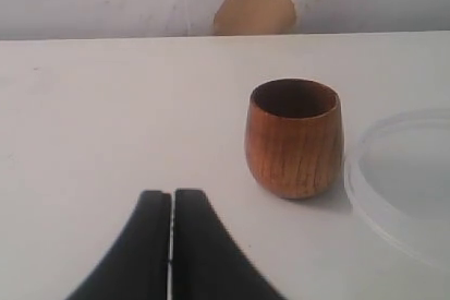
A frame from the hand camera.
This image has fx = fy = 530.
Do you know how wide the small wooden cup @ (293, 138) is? Around 7.3 cm, I'd say.
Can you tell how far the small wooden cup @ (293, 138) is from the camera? 38.7 cm or so.
